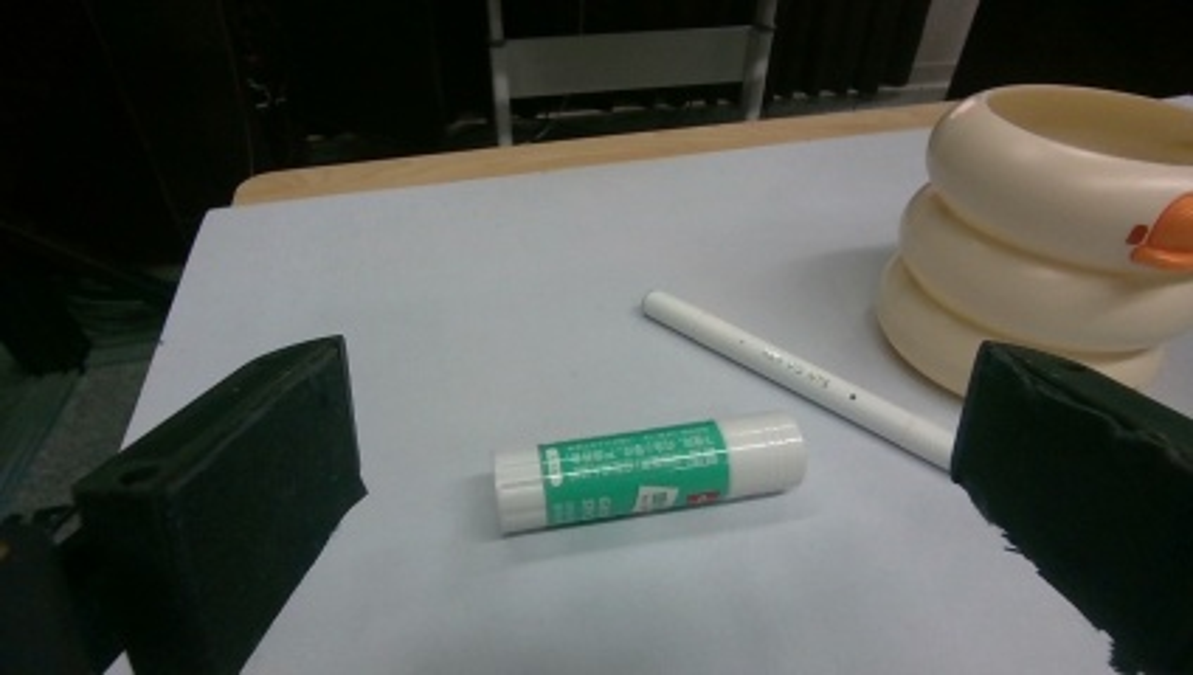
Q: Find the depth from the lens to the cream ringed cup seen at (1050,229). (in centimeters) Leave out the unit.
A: 18.8
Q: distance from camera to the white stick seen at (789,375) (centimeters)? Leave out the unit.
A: 23.7
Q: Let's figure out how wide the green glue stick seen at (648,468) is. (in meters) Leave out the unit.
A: 0.027
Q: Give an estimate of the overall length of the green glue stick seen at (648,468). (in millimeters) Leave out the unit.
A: 97
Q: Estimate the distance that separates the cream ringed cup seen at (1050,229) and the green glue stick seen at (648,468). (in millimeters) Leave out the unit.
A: 145
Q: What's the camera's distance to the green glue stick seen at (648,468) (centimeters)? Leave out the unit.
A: 18.4
